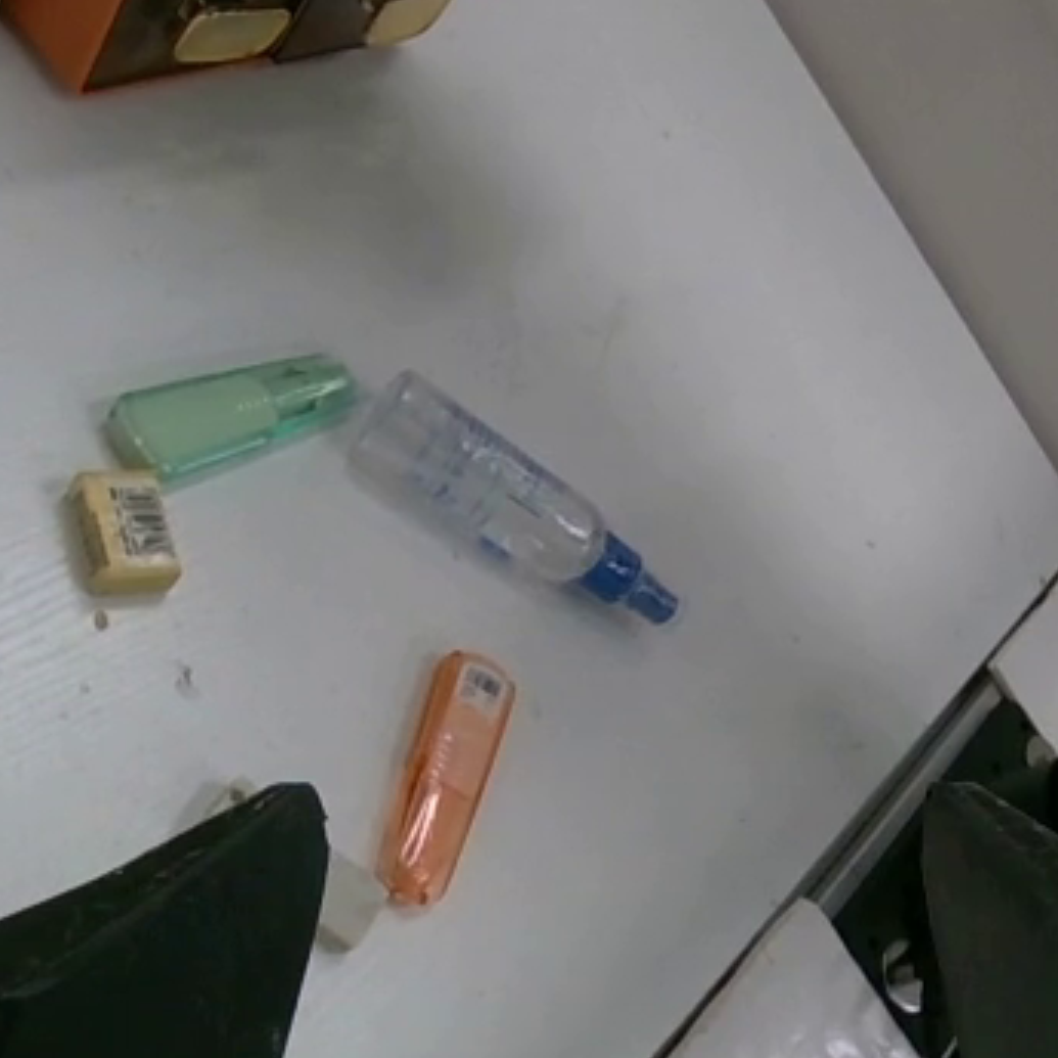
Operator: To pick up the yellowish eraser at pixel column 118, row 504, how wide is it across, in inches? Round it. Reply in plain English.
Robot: The yellowish eraser at pixel column 118, row 504 measures 1 inch across.
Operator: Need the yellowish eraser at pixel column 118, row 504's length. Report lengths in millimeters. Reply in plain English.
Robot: The longest side of the yellowish eraser at pixel column 118, row 504 is approximately 34 millimeters.
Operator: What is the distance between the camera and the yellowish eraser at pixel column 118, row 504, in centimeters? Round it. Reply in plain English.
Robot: Measured from the camera, the yellowish eraser at pixel column 118, row 504 is 33 centimeters away.
